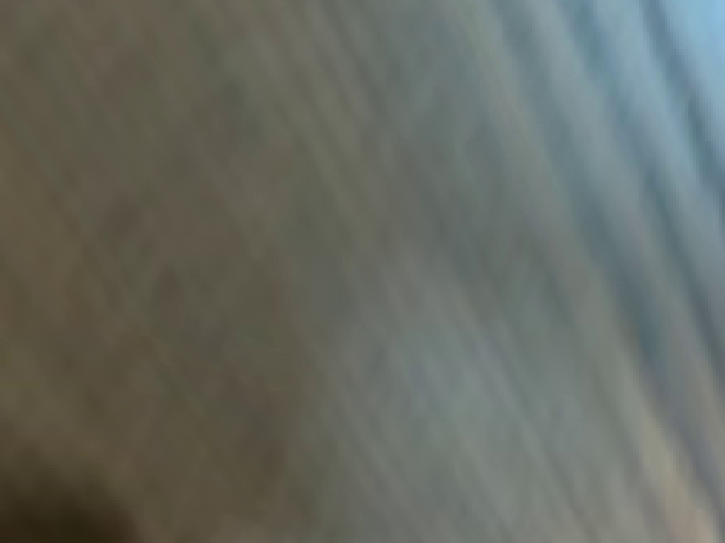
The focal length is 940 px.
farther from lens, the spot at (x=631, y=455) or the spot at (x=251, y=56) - the spot at (x=631, y=455)
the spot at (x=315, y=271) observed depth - 111 mm
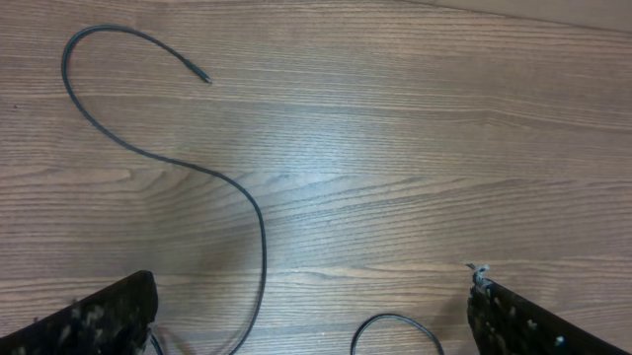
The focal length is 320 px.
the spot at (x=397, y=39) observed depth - 457 mm
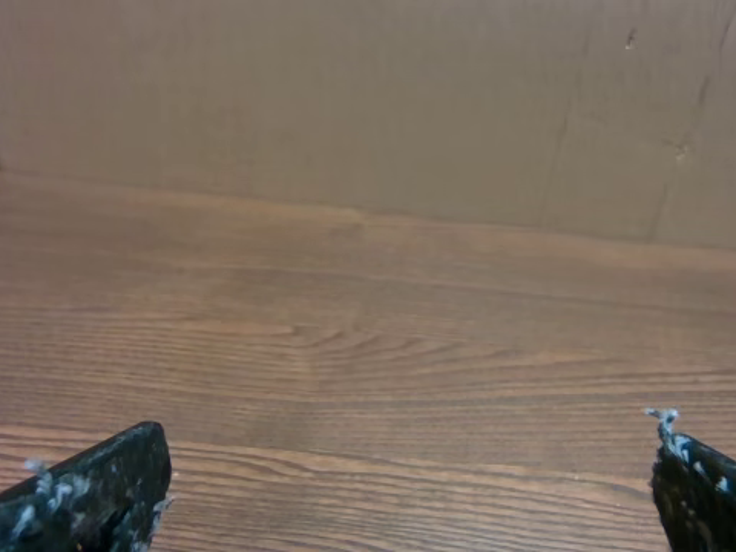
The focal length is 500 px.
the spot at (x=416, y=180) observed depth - 608 mm
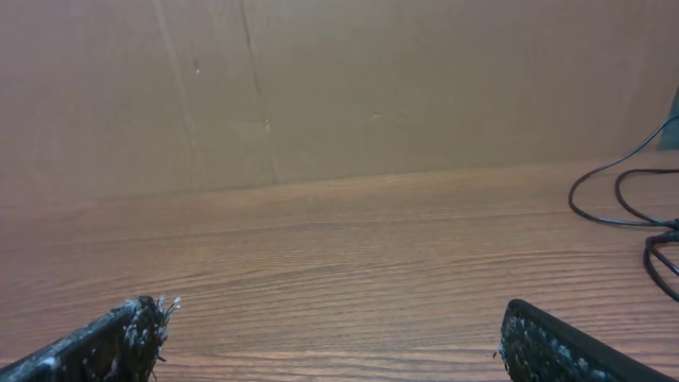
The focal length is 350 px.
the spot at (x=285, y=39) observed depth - 553 mm
